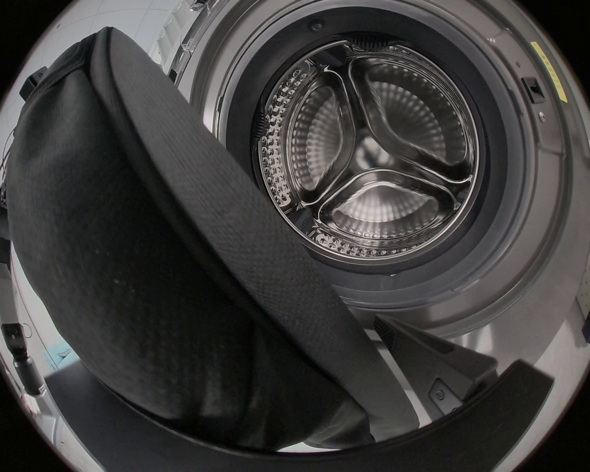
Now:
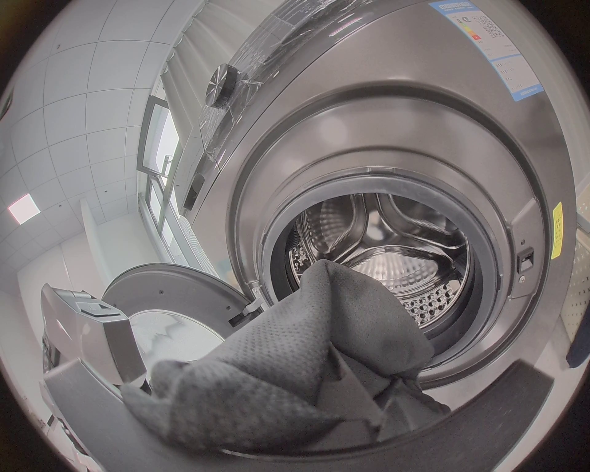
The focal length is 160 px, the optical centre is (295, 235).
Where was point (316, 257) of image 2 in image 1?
[300, 195]
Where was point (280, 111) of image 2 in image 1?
out of view
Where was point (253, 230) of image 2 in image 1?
[213, 106]
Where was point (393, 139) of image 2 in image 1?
out of view
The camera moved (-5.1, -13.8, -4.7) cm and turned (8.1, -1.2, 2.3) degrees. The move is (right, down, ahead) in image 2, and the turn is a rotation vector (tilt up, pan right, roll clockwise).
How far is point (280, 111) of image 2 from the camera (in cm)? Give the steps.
In image 1: out of view, so can't triangulate
Estimated depth: about 13.5 cm
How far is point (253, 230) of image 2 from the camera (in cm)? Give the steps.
In image 1: (213, 106)
Lens distortion: too large to triangulate
Estimated depth: about 23.8 cm
